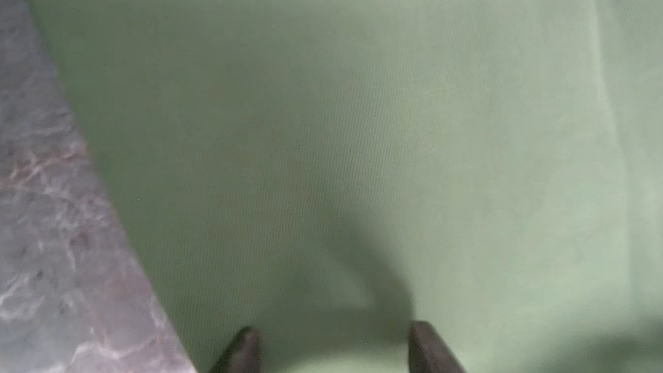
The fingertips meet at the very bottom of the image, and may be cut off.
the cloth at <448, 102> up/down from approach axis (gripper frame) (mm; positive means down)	-61
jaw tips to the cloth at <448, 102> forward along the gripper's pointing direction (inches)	0.9
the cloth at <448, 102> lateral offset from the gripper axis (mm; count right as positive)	31
